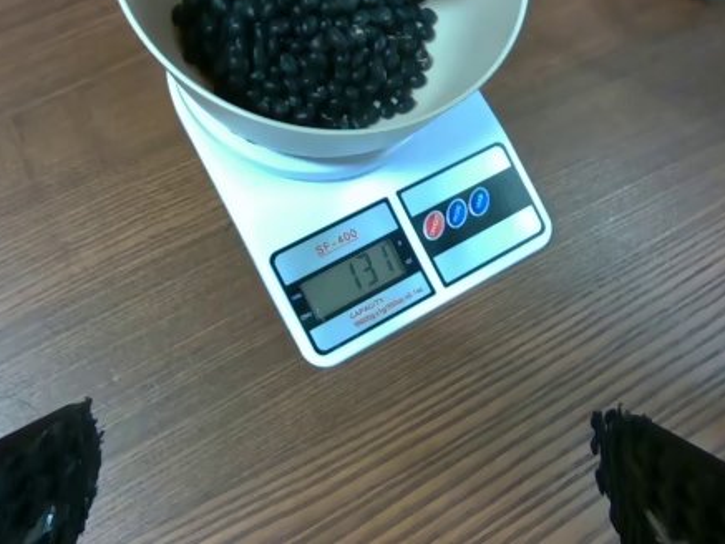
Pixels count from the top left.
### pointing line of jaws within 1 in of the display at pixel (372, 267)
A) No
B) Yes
A) No

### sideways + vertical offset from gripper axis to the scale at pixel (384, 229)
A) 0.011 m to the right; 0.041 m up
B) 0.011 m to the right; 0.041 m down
B) 0.011 m to the right; 0.041 m down

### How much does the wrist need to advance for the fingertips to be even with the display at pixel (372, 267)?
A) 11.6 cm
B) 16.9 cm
B) 16.9 cm

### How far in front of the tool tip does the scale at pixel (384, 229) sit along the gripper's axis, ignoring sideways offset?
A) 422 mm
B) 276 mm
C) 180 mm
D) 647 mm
C) 180 mm

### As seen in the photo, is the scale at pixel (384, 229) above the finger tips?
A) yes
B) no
A) yes

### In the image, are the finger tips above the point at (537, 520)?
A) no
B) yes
B) yes

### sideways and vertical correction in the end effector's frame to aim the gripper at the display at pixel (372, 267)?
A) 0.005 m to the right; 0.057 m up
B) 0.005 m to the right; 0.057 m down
B) 0.005 m to the right; 0.057 m down

